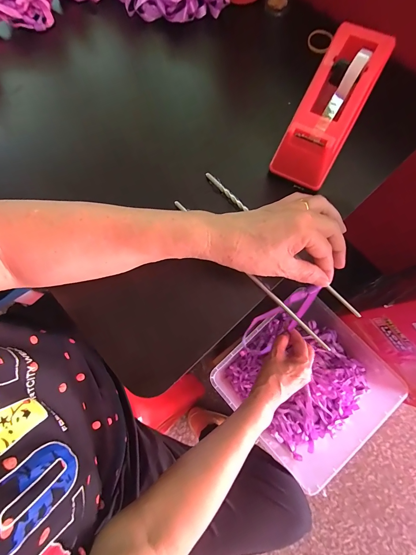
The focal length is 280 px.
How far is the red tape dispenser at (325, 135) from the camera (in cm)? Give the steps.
Endpoints: (369, 29), (293, 182)
Real size ≈ 17.6 cm
Apparent size = sqrt((369 - 293)^2 + (182 - 29)^2) = 171 px
Depth = focal length * real size / apparent size = 280 * 17.6 / 171 = 28.8 cm
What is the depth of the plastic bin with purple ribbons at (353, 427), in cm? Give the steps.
Endpoints: (244, 335), (360, 449)
Real size ≈ 37.0 cm
Apparent size = sqrt((360 - 244)^2 + (449 - 335)^2) = 163 px
Depth = focal length * real size / apparent size = 280 * 37.0 / 163 = 63.6 cm
